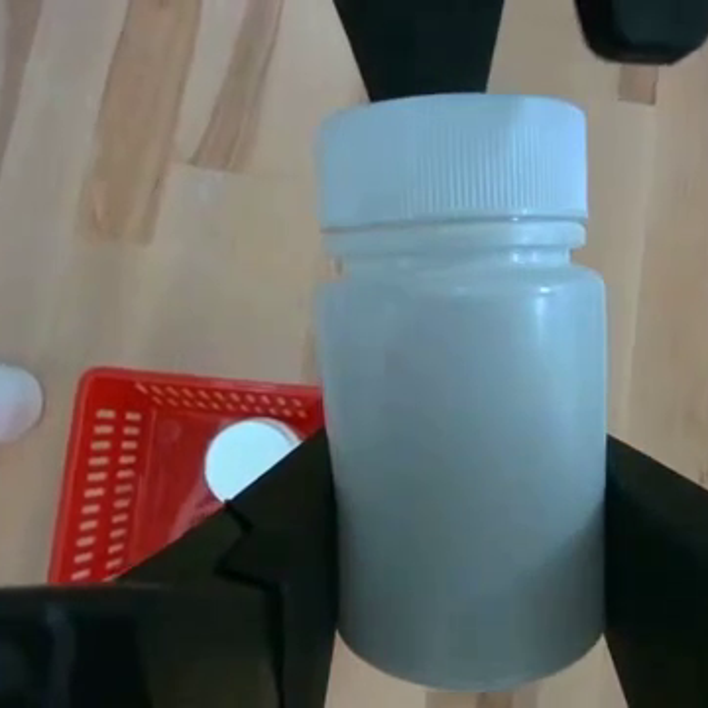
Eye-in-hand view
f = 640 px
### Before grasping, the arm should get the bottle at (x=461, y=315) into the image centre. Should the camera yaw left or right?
Right

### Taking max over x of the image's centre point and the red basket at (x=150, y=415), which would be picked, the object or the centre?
The centre

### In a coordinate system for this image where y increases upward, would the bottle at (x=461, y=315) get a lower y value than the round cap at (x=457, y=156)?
Yes

